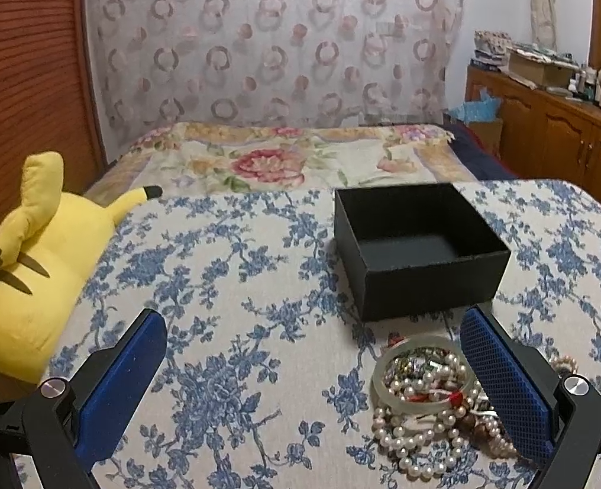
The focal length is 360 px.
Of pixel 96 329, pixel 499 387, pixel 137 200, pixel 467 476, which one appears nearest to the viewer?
pixel 499 387

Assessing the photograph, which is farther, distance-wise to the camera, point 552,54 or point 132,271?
point 552,54

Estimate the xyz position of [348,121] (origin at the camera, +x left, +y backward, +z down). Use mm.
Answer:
(-302, -2184, -772)

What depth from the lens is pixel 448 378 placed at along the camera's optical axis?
0.222 metres

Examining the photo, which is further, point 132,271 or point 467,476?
point 132,271

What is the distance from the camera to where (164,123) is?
6.797 feet

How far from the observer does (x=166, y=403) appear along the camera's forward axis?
22.9cm

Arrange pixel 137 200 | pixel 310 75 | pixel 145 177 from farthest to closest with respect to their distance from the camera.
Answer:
pixel 310 75 > pixel 145 177 > pixel 137 200

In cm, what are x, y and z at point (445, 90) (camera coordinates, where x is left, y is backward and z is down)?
(-94.8, -209.5, -99.4)

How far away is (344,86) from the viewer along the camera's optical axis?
2.051m

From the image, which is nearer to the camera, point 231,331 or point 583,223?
point 231,331

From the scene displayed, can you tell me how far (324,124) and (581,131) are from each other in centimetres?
149.9

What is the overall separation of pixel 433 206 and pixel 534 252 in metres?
0.132

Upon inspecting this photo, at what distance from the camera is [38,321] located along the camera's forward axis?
0.418 m

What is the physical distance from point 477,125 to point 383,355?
1.882 meters

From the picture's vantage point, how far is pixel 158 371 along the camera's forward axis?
0.251 meters

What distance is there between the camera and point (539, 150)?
1.492 m

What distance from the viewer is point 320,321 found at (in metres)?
0.294

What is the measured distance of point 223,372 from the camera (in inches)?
9.98

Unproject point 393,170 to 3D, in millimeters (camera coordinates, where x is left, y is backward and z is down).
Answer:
(-313, -1187, -246)

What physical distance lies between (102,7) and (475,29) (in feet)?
7.783

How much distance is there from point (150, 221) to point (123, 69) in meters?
1.960

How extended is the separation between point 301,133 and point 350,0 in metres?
1.027
